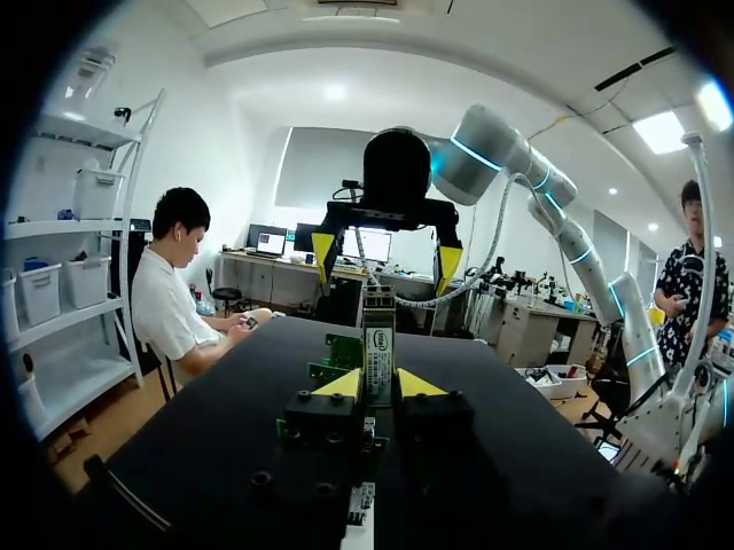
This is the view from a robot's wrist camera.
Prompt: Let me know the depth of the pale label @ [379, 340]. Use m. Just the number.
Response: 0.12

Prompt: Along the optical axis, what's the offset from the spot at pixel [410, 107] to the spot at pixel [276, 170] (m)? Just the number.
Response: 0.75

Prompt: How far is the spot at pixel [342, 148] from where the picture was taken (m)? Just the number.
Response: 2.88

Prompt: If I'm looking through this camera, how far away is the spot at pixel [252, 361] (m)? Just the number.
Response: 0.42

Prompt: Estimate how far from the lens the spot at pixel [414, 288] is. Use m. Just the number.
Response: 2.94

